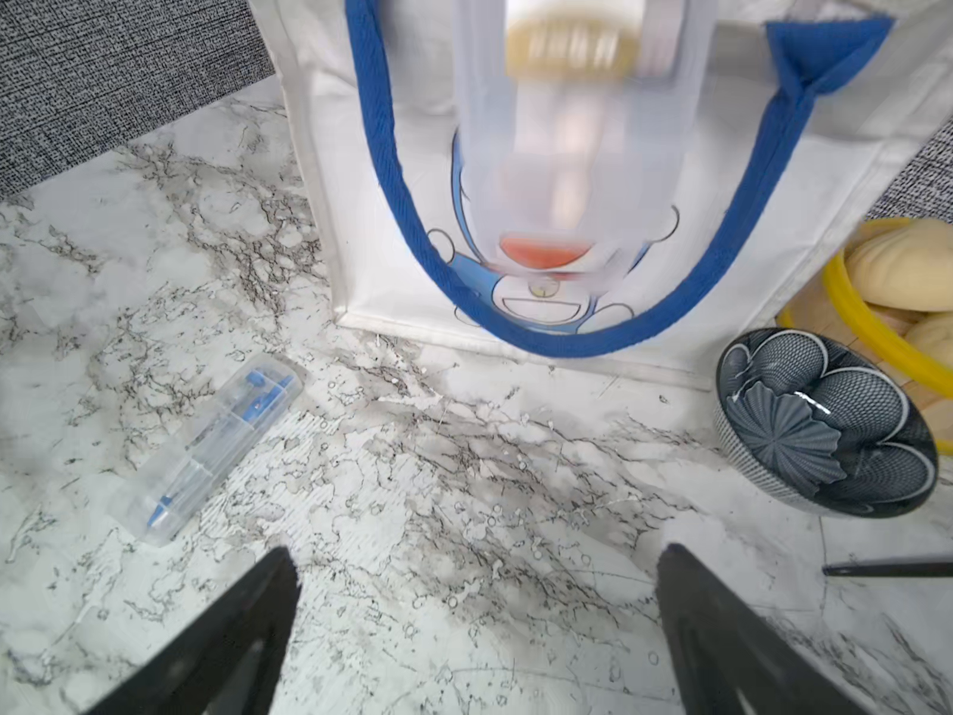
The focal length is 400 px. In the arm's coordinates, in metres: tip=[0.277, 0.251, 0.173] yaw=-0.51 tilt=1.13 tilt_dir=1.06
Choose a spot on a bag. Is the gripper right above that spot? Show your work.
Bag: at (364, 247)
Spot straight below the gripper: (473, 638)
Gap right in the picture ≈ -0.079 m
Gap up in the picture ≈ 0.205 m
Picture right, in the arm's axes = (cos(yaw), sin(yaw)) = (cos(-0.51), sin(-0.51)) = (0.873, -0.488)
Picture up, in the arm's axes = (-sin(yaw), cos(yaw)) = (0.488, 0.873)
Move = gap right · picture right + gap up · picture up = -0.079 · (0.873, -0.488) + 0.205 · (0.488, 0.873) = (0.031, 0.218) m
Target = tip + move = (0.277, 0.251) + (0.031, 0.218) = (0.308, 0.469) m
Distance to move = √(0.031² + 0.218²) = 0.220 m
Lined up (within 0.02 m)? 0.220 ≥ 0.02, so no
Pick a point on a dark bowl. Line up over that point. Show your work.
Dark bowl: at (822, 427)
Spot straight below the gripper: (473, 638)
Gap right in the picture ≈ 0.234 m
Gap up in the picture ≈ 0.110 m
Picture right, in the arm's axes = (cos(yaw), sin(yaw)) = (cos(-0.51), sin(-0.51)) = (0.873, -0.488)
Picture up, in the arm's axes = (-sin(yaw), cos(yaw)) = (0.488, 0.873)
Move = gap right · picture right + gap up · picture up = 0.234 · (0.873, -0.488) + 0.110 · (0.488, 0.873) = (0.258, -0.018) m
Target = tip + move = (0.277, 0.251) + (0.258, -0.018) = (0.535, 0.233) m
Distance to move = √(0.258² + (-0.018)²) = 0.259 m
Lined up before moving (within 0.02 m)? 0.259 ≥ 0.02, so no
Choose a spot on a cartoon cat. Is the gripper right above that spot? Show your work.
Cartoon cat: at (537, 304)
Spot straight below the gripper: (473, 638)
Gap right in the picture ≈ 0.041 m
Gap up in the picture ≈ 0.167 m
Picture right, in the arm's axes = (cos(yaw), sin(yaw)) = (cos(-0.51), sin(-0.51)) = (0.873, -0.488)
Picture up, in the arm's axes = (-sin(yaw), cos(yaw)) = (0.488, 0.873)
Move = gap right · picture right + gap up · picture up = 0.041 · (0.873, -0.488) + 0.167 · (0.488, 0.873) = (0.117, 0.126) m
Target = tip + move = (0.277, 0.251) + (0.117, 0.126) = (0.394, 0.377) m
Distance to move = √(0.117² + 0.126²) = 0.172 m
Lined up (within 0.02 m)? 0.172 ≥ 0.02, so no
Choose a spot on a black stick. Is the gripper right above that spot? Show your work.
Black stick: at (939, 567)
Spot straight below the gripper: (473, 638)
Gap right in the picture ≈ 0.281 m
Gap up in the picture ≈ 0.036 m
Picture right, in the arm's axes = (cos(yaw), sin(yaw)) = (cos(-0.51), sin(-0.51)) = (0.873, -0.488)
Picture up, in the arm's axes = (-sin(yaw), cos(yaw)) = (0.488, 0.873)
Move = gap right · picture right + gap up · picture up = 0.281 · (0.873, -0.488) + 0.036 · (0.488, 0.873) = (0.263, -0.106) m
Target = tip + move = (0.277, 0.251) + (0.263, -0.106) = (0.540, 0.145) m
Distance to move = √(0.263² + (-0.106)²) = 0.284 m
Lined up (within 0.02 m)? 0.284 ≥ 0.02, so no
